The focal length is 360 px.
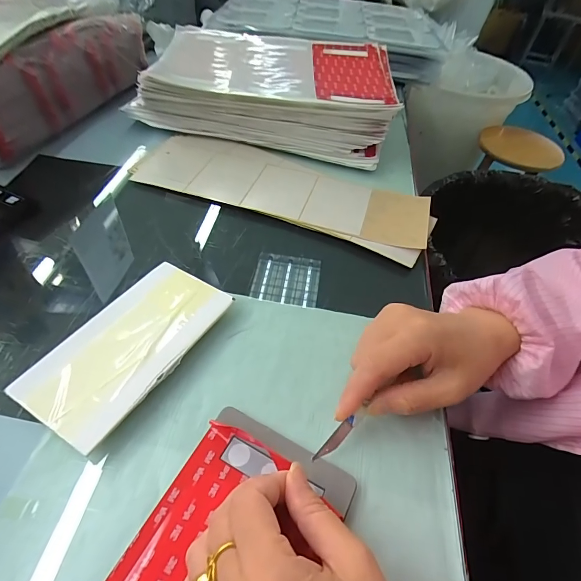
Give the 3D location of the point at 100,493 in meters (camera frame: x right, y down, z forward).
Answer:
(-0.115, 0.123, 0.221)

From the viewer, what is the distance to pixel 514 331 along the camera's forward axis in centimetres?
26.9

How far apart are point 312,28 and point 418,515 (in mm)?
739

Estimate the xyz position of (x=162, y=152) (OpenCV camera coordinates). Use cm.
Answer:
(-16.3, -17.6, 46.1)

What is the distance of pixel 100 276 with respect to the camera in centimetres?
123.4

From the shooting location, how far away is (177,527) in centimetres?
20.7

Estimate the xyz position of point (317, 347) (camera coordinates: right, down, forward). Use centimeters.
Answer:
(2.2, 4.7, 30.0)

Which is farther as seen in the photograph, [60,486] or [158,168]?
[158,168]

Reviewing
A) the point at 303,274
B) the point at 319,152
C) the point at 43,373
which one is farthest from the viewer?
the point at 319,152

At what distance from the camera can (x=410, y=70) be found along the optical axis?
65.1cm

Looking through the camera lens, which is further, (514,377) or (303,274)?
(303,274)

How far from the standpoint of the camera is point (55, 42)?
0.442 meters

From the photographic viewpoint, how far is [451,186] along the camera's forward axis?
87.3 centimetres

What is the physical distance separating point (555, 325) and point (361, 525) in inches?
7.88

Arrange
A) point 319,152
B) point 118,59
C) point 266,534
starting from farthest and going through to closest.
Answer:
point 118,59 > point 319,152 > point 266,534

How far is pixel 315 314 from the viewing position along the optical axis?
0.321 meters

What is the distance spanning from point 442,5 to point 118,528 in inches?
98.52

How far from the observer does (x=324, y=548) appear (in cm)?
17.7

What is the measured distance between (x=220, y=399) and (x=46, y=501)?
11.5 cm

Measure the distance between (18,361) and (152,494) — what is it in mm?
147

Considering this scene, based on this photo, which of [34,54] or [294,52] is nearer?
[34,54]

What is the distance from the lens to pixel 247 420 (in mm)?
251

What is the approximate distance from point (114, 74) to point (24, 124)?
0.567ft
